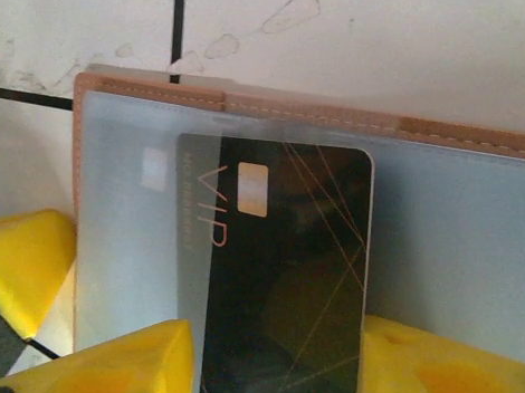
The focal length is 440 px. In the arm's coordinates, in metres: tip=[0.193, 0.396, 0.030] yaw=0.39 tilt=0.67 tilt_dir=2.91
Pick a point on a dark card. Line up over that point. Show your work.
Dark card: at (277, 211)
Where the gripper would land: (272, 339)
Gap right in the image ≈ 0.003 m
Gap up in the image ≈ 0.028 m
Image right, in the arm's axes = (cos(yaw), sin(yaw)) = (cos(0.39), sin(0.39)) = (0.925, 0.380)
Image up, in the arm's axes = (-sin(yaw), cos(yaw)) = (-0.380, 0.925)
Move = gap right * image right + gap up * image up = 0.003 * (0.925, 0.380) + 0.028 * (-0.380, 0.925) = (-0.008, 0.027) m
Target = tip + move = (0.193, 0.396) + (-0.008, 0.027) = (0.185, 0.423) m
Length of the move = sqrt((-0.008)^2 + 0.027^2) = 0.028 m
Lined up to begin with (within 0.02 m)? 0.028 >= 0.02, so no
